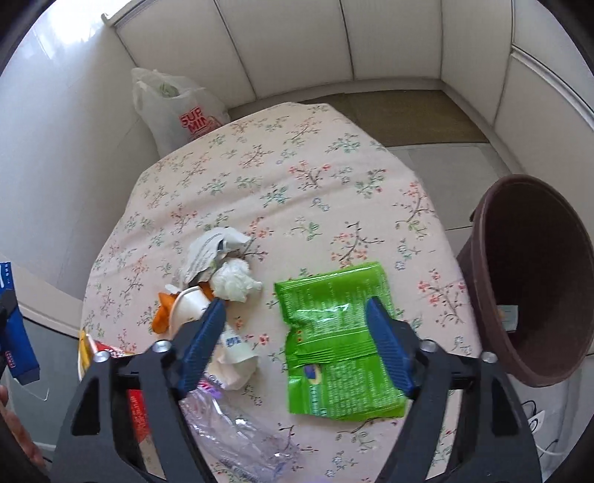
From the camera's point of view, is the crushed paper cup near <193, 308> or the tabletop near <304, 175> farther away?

tabletop

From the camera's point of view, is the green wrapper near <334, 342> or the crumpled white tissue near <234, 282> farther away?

crumpled white tissue

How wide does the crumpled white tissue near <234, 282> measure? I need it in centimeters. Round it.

4

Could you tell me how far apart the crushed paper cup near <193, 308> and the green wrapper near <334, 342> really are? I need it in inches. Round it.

5

